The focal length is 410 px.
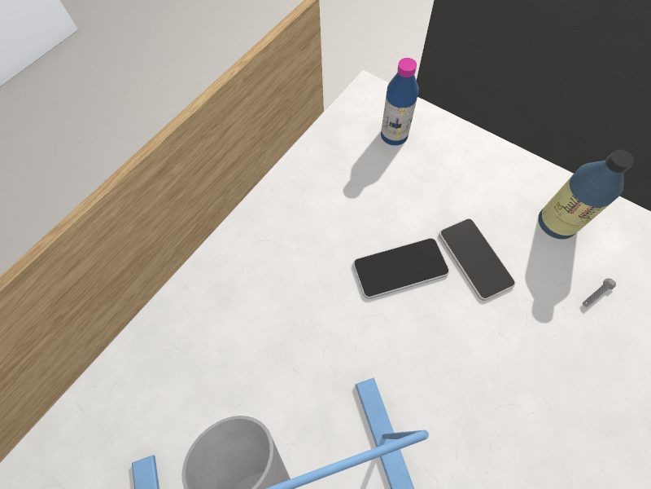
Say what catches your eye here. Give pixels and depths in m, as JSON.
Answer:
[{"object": "phone", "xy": [477, 259], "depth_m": 0.704}, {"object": "bolt", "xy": [600, 291], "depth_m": 0.671}, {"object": "bottle", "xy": [585, 196], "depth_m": 0.616}]

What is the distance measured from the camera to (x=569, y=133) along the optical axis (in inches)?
44.46

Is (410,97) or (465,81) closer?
(410,97)

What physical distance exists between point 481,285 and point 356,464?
45.2 cm

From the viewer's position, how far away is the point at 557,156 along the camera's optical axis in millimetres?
1210

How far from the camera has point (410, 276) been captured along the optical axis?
69.5 cm

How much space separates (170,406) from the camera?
626 mm

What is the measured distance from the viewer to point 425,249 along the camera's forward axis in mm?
715

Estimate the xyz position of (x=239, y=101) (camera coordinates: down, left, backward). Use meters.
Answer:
(-0.279, 0.168, -0.810)

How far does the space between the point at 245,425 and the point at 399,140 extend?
0.60 meters

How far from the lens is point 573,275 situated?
0.70 m

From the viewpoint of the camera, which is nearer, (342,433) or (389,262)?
(342,433)

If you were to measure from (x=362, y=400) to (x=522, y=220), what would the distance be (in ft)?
1.40

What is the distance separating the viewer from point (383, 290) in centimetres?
68.6

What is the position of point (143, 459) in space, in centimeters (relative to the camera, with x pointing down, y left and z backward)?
(30.3, 25.7, -58.6)

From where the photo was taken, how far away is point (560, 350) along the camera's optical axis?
2.118ft

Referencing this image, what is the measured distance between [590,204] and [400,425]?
0.43 metres

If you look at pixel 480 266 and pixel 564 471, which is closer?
pixel 564 471
